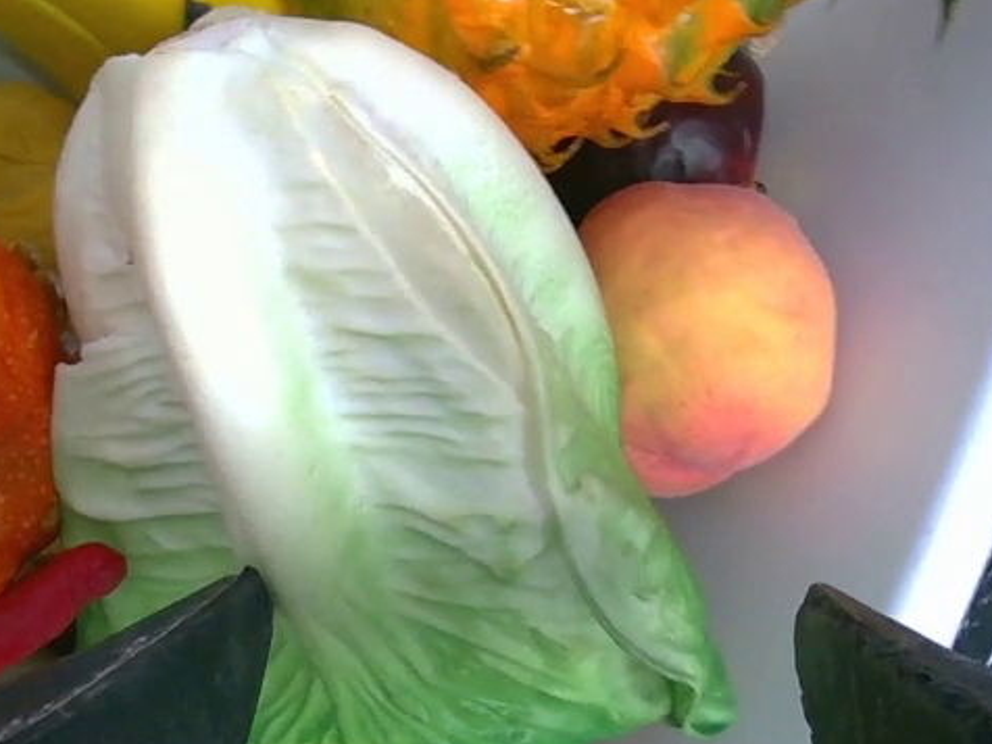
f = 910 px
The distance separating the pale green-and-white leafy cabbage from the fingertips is 43 millimetres.
